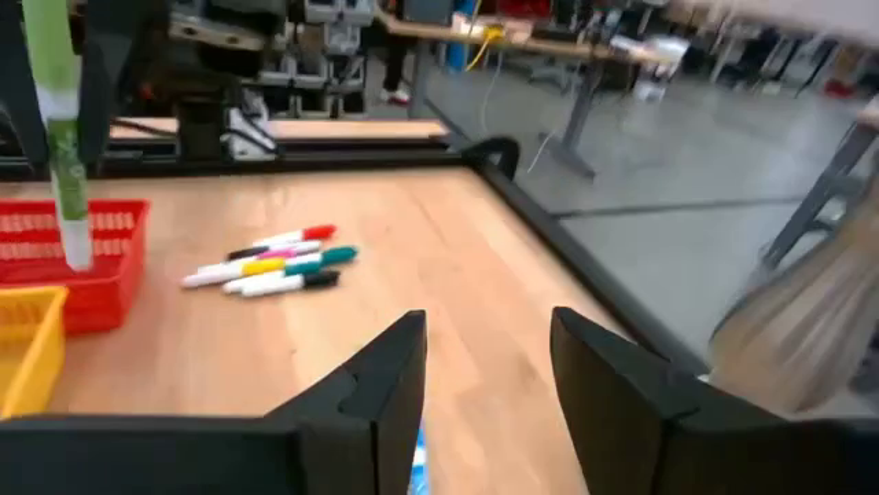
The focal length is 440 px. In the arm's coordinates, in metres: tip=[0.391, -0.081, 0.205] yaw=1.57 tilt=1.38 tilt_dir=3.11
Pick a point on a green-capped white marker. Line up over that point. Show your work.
Green-capped white marker: at (52, 62)
Spot straight below the gripper: below the image
Offset right in the image ~ -0.151 m
Offset up in the image ~ 0.080 m
Image right, in the arm's axes = (cos(yaw), sin(yaw)) = (cos(1.57), sin(1.57)) = (0.001, 1.000)
Image up, in the arm's axes = (-sin(yaw), cos(yaw)) = (-1.000, 0.001)
Move = offset right * image right + offset up * image up = -0.151 * (0.001, 1.000) + 0.080 * (-1.000, 0.001) = (-0.080, -0.151) m
Target = tip + move = (0.391, -0.081) + (-0.080, -0.151) = (0.311, -0.232) m
Length of the move = sqrt((-0.080)**2 + (-0.151)**2) = 0.171 m
Lined up before moving (within 0.02 m)? 0.171 >= 0.02, so no
